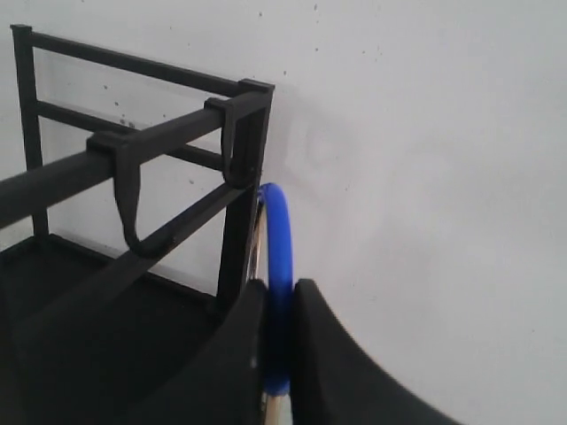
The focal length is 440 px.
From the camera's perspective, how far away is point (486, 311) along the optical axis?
33.0 cm

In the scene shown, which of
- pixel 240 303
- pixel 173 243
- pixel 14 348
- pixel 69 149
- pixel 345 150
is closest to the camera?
pixel 240 303

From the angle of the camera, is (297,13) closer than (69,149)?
Yes

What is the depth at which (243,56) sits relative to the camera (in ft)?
1.054

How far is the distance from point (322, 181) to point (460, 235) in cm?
10.7

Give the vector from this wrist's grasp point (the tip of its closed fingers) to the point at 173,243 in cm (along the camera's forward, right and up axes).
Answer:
(9.8, -5.4, 0.8)

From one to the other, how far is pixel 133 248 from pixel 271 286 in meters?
0.097

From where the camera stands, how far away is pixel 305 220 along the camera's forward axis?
13.97 inches

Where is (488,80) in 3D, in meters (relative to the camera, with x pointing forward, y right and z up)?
(0.273, 0.128, 0.072)

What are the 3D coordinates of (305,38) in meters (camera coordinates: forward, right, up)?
(0.302, 0.016, 0.108)

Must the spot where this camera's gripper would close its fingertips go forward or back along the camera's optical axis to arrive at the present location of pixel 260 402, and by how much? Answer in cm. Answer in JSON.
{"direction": "back", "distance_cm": 5.4}

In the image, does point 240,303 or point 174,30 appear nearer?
point 240,303

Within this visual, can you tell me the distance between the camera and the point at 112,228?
429 millimetres

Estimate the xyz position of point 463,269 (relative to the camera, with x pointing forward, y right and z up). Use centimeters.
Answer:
(32.4, 13.4, -5.5)

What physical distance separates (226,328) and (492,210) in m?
0.263

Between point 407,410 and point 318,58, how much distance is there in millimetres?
273

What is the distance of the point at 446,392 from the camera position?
0.371m

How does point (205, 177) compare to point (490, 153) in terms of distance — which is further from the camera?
point (205, 177)

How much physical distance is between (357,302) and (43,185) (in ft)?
0.933

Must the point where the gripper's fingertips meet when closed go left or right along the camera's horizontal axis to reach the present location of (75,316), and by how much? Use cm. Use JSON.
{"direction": "left", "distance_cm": 8.0}

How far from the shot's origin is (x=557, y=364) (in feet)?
1.069

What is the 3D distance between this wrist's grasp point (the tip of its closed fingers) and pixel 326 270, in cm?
25.0

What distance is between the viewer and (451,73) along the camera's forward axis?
0.914 ft

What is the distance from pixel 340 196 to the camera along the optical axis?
336mm

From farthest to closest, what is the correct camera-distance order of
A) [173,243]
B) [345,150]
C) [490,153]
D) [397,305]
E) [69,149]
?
[69,149], [397,305], [345,150], [490,153], [173,243]

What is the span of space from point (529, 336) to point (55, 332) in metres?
0.316

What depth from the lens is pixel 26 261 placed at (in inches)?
16.54
